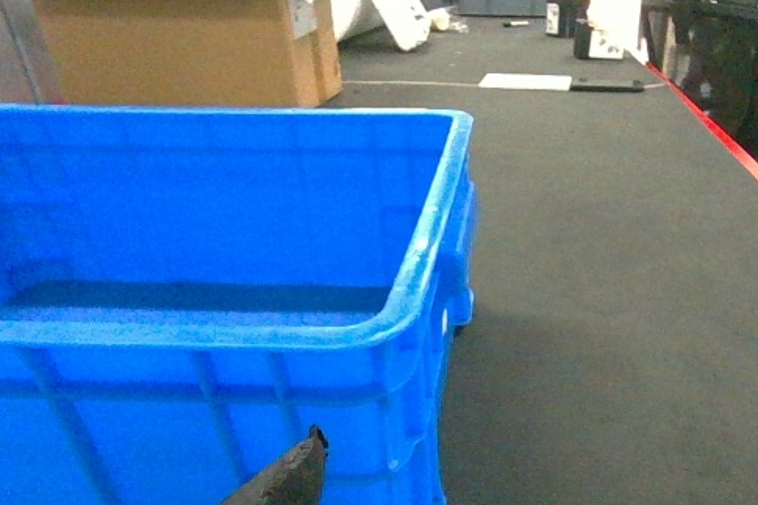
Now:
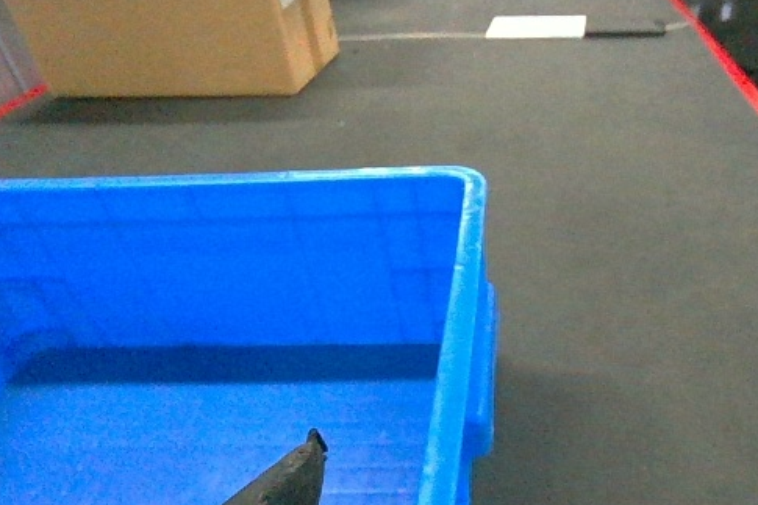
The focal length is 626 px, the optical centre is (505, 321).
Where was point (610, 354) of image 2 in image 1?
[580, 305]
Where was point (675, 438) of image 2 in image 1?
[639, 365]
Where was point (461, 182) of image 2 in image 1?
[451, 118]
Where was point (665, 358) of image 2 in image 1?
[631, 310]
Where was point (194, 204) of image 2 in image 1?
[207, 129]
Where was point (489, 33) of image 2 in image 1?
[482, 84]
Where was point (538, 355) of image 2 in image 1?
[513, 304]
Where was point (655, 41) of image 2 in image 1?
[633, 95]
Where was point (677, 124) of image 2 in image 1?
[651, 151]
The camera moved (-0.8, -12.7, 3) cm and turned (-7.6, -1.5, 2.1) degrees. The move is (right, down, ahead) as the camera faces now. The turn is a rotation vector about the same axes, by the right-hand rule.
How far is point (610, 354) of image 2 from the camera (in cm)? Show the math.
In image 1: (580, 305)
Lens distortion: small
Corrected for the turn = (580, 305) rotated by (7.6, 1.5, -2.1) degrees = (596, 218)
Shift in y = 218 - 354 = -136 px
Pixels from centre = 218 - 321 = -103 px
Depth = (focal length * move down - pixels from centre * move ahead) / shift = (626 * (-12.7) - (-103) * 3) / (-136) = (-7950.2 - (-309)) / (-136) = -7641.2 / (-136) = 56.2 cm
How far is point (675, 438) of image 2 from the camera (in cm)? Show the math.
In image 1: (639, 365)
Lens distortion: small
Corrected for the turn = (639, 365) rotated by (7.6, 1.5, -2.1) degrees = (656, 277)
Shift in y = 277 - 438 = -161 px
Pixels from centre = 277 - 321 = -44 px
Depth = (focal length * move down - pixels from centre * move ahead) / shift = (626 * (-12.7) - (-44) * 3) / (-161) = (-7950.2 - (-132)) / (-161) = -7818.2 / (-161) = 48.6 cm
